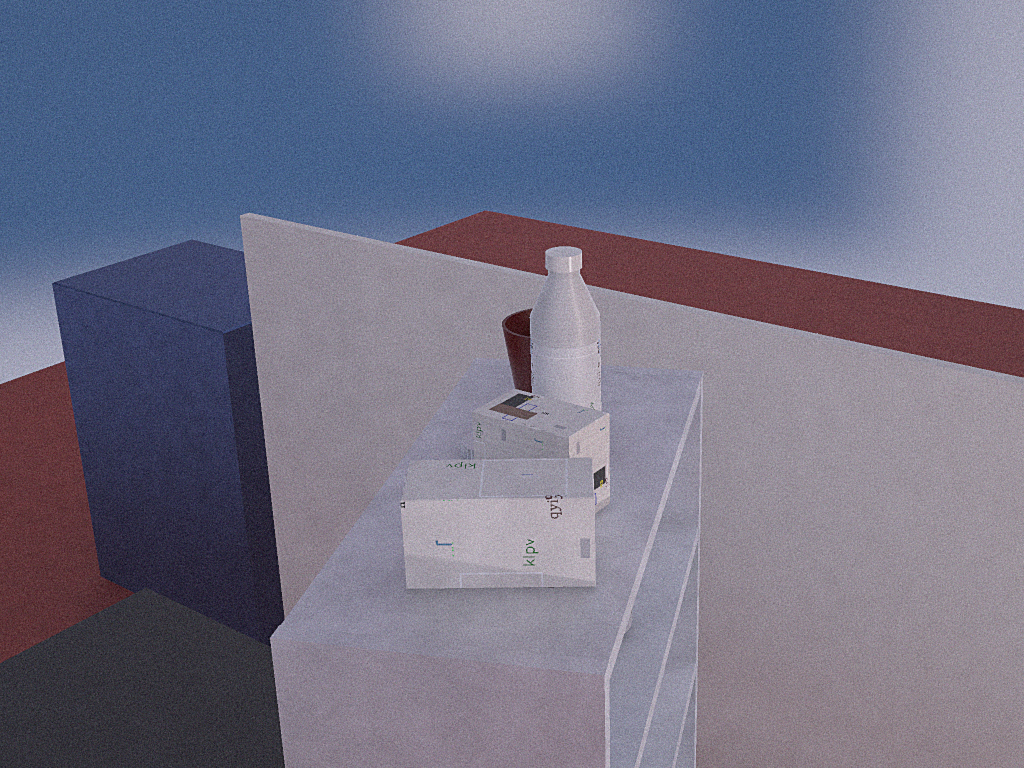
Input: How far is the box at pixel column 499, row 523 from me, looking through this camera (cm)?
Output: 99.4
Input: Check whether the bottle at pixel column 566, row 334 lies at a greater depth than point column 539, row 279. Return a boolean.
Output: false
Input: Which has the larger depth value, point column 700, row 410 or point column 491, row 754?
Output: point column 700, row 410
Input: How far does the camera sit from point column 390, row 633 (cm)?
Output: 96.4
